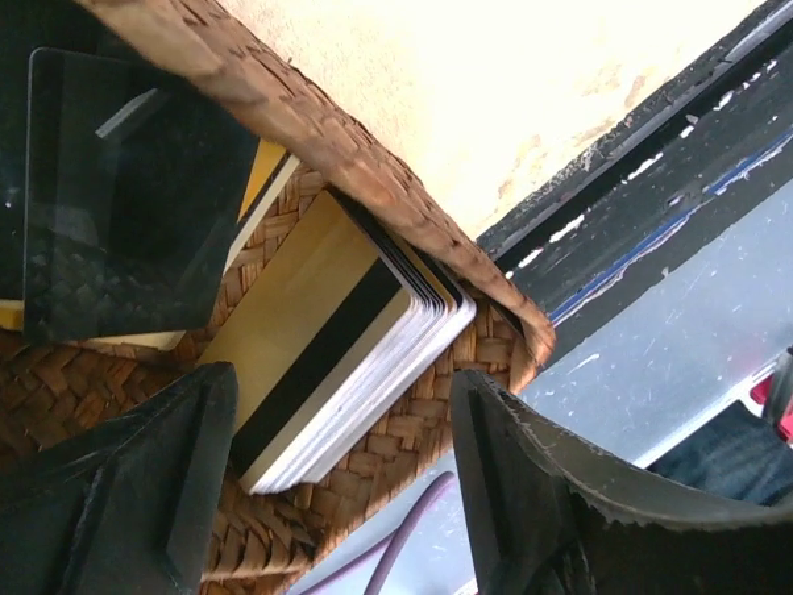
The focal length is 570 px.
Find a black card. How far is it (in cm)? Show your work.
Position in the image: (135, 194)
Endpoints: (25, 192), (242, 199)
Apparent span = √((242 - 25)² + (199 - 192)²) = 217 px
Actual span ≈ 5.5 cm
Distance = focal length · actual span / apparent span = 570 · 5.5 / 217 = 14.4 cm
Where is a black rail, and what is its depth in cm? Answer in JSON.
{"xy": [701, 136], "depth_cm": 26.9}
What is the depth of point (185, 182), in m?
0.153
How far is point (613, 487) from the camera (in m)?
0.072
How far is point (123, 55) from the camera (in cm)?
12.6
